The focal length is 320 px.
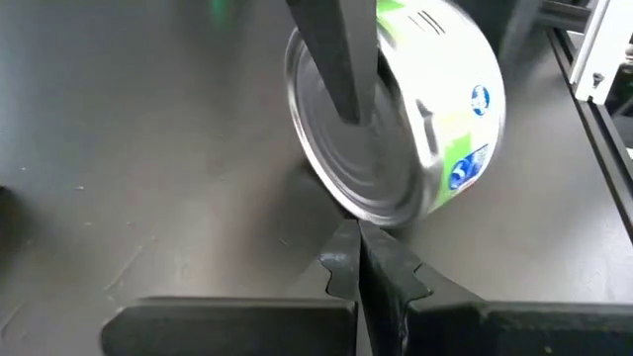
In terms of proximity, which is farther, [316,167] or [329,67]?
[316,167]

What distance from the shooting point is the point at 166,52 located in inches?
7.98

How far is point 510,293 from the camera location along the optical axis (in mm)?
135

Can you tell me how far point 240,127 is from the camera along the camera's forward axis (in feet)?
0.567

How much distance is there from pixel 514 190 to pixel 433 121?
0.110m

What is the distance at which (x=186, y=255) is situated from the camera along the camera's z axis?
0.422 feet

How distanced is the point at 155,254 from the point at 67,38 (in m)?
0.168

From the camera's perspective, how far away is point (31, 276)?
11.7 centimetres

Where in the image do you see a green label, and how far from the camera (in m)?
[456, 154], 0.097 m

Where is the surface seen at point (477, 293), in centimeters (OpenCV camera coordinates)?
(6.6, 4.7, 13.3)

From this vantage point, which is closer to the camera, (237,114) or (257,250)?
(257,250)

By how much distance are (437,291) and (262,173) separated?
111 mm

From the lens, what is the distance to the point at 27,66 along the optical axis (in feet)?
0.592

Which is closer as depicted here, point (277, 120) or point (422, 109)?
point (422, 109)

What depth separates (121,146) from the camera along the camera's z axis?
15.6 cm

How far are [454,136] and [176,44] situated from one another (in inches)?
7.61

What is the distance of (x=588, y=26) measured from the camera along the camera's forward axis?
0.232 meters

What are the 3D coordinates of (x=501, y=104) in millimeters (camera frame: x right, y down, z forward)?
(58, -25, 102)
